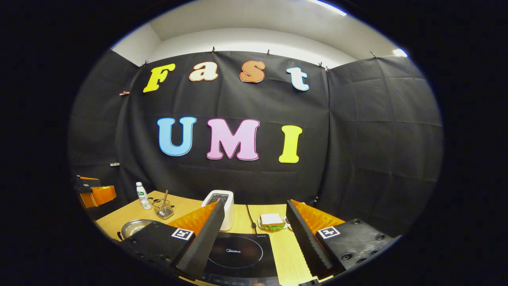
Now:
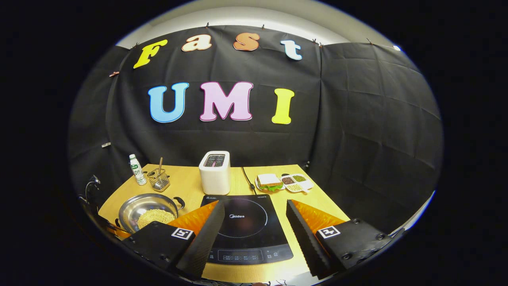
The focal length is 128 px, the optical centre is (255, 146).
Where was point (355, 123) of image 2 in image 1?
[364, 156]
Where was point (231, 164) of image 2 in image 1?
[235, 203]
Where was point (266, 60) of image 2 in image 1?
[273, 94]
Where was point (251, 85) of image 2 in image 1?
[257, 123]
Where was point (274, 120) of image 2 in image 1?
[281, 159]
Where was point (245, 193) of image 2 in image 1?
[245, 231]
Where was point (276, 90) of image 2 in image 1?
[283, 128]
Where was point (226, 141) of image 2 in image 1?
[231, 179]
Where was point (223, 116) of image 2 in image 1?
[229, 156]
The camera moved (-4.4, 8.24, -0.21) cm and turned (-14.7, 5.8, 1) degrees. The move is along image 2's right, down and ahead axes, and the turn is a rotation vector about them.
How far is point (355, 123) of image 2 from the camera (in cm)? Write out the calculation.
Match in image 1: (364, 156)
Lens distortion: too large to triangulate
Depth by eye ≈ 70.4 cm
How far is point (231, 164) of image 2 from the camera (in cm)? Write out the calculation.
Match in image 1: (235, 203)
Lens distortion: too large to triangulate
Depth by eye ≈ 96.6 cm
